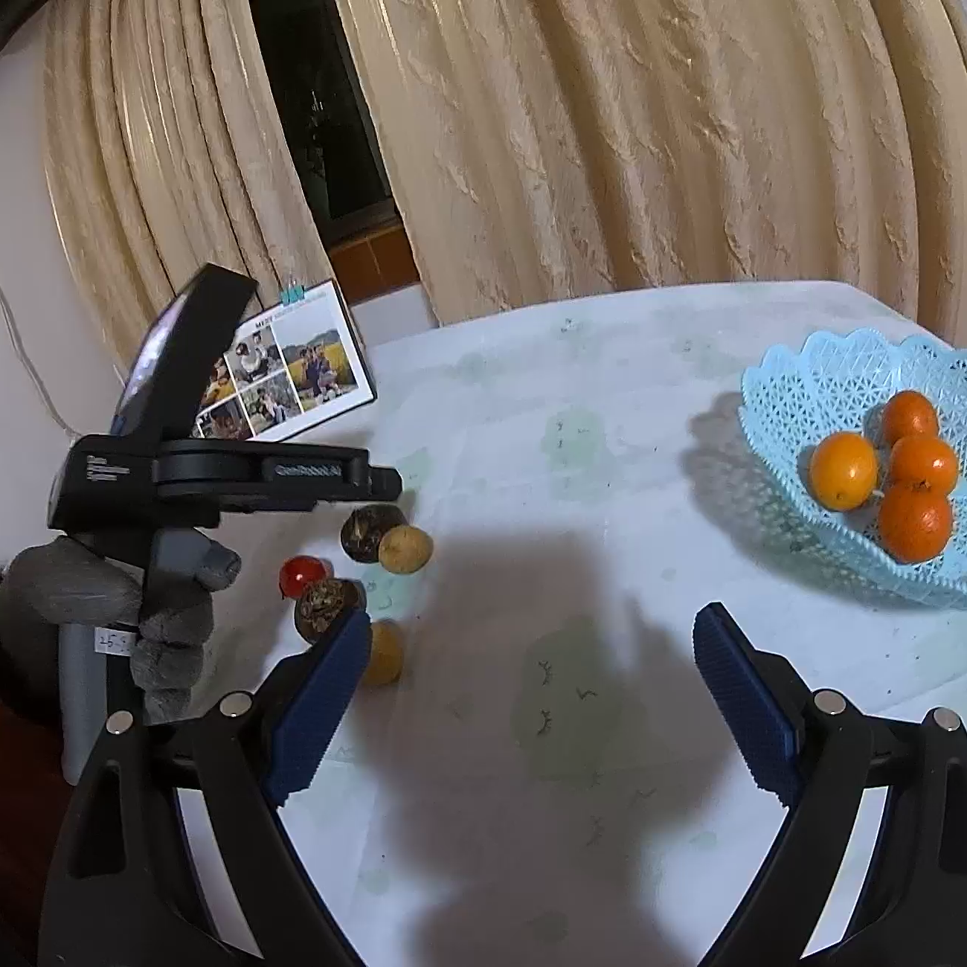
Prompt: To get to the small yellow-brown fruit at (x=407, y=549), what vertical direction in the photo does the light blue lattice basket at (x=837, y=384) need to move in? Return JSON.
Response: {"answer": "down"}

Prompt: To put the small yellow-brown fruit at (x=407, y=549) where the light blue lattice basket at (x=837, y=384) is, should it go right or left in the photo? Return JSON.
Response: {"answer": "right"}

Prompt: In this photo, with respect to the brown kiwi-like fruit at (x=329, y=596), does the light blue lattice basket at (x=837, y=384) appear left or right? Return JSON.
Response: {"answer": "right"}

Prompt: Should the light blue lattice basket at (x=837, y=384) go down or up in the frame in order to reach the brown kiwi-like fruit at (x=329, y=596)? Return JSON.
Response: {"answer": "down"}

Prompt: Is the small yellow-brown fruit at (x=407, y=549) narrow enough to fit in a gripper that opens to 0.01m? Return JSON.
Response: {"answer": false}

